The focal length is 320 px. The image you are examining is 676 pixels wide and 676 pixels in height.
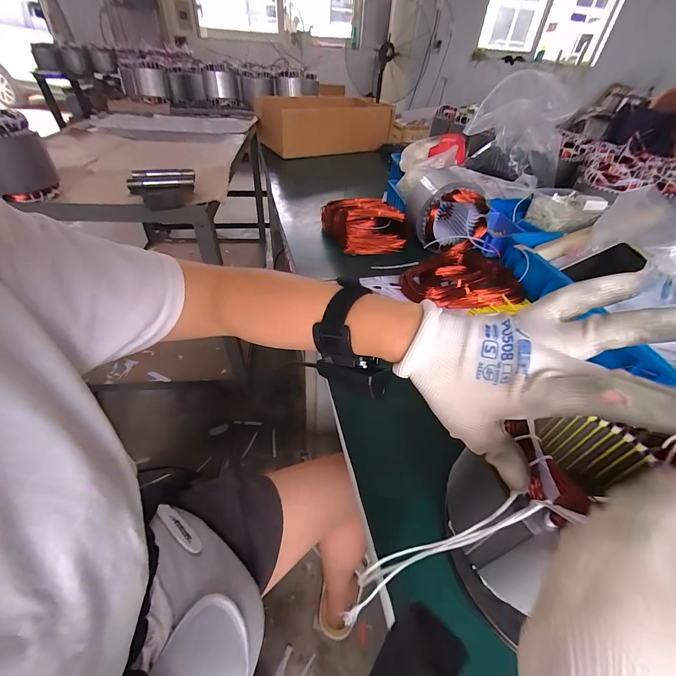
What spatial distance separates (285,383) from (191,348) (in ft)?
1.291

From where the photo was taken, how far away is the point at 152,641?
281 mm

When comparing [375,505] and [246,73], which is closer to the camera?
[375,505]

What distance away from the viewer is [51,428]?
0.206 metres

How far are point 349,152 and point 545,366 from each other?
1.480m

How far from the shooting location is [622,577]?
0.097 m

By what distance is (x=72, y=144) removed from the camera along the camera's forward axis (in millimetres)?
1091

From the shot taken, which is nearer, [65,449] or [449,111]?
[65,449]

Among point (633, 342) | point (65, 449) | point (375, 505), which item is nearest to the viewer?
point (633, 342)

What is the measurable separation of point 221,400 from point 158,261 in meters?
1.101

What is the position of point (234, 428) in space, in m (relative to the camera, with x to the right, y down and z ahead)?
(-0.408, 0.355, 1.258)

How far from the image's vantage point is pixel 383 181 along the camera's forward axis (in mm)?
1507

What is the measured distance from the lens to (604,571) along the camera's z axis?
0.330 feet

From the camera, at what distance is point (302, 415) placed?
4.204 feet

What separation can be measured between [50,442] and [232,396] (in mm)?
1141

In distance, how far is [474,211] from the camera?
67.3 centimetres

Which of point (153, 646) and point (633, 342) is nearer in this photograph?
point (633, 342)

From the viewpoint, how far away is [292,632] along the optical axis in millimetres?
831

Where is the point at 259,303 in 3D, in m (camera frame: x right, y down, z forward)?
(-0.071, -0.031, 0.288)

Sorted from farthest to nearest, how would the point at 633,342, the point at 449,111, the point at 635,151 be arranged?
the point at 449,111 > the point at 635,151 > the point at 633,342

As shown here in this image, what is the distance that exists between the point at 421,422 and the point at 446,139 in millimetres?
882

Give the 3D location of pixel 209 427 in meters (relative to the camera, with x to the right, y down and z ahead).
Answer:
(-0.500, 0.347, 1.244)

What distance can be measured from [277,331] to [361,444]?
0.240 meters
